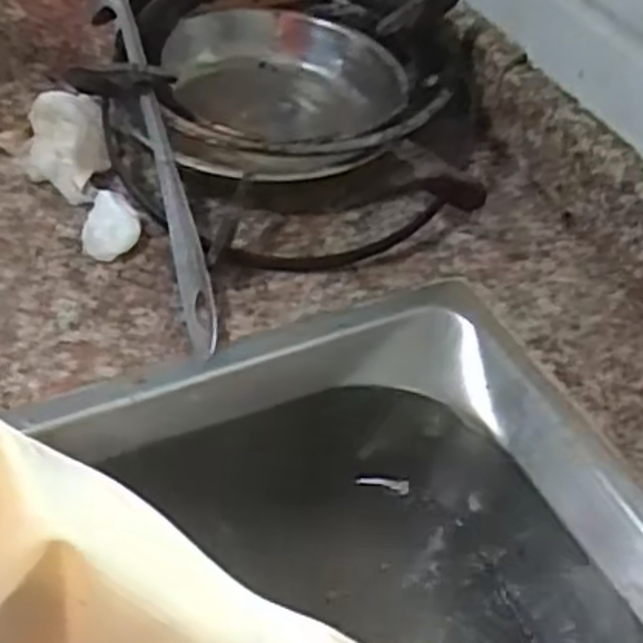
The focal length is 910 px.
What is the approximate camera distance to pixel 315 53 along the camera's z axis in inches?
25.53

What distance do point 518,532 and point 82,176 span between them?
33.5cm

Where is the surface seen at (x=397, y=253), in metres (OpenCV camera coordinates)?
(0.042, -0.040, 0.546)

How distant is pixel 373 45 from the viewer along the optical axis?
0.637m

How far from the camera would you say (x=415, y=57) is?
26.01 inches

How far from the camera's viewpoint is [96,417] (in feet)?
1.487

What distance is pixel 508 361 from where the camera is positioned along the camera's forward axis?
513mm

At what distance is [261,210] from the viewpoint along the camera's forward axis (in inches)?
22.15

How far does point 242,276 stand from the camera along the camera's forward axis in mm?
519

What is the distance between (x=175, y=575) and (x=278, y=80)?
1.501 ft

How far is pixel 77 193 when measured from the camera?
0.544m

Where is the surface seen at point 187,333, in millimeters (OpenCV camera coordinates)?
(-73, 7, 486)

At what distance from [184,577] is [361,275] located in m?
0.264

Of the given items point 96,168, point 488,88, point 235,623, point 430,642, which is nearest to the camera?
point 235,623

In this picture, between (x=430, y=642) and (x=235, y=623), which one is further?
(x=430, y=642)

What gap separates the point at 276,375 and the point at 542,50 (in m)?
0.276

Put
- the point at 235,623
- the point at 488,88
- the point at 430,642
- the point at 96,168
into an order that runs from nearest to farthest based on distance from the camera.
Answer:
the point at 235,623 → the point at 430,642 → the point at 96,168 → the point at 488,88

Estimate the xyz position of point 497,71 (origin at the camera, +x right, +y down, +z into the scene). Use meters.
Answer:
(0.110, -0.160, 0.610)

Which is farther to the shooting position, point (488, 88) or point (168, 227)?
point (488, 88)

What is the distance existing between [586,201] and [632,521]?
0.211 m

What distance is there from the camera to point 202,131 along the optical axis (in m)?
0.551

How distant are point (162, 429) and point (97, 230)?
128 millimetres
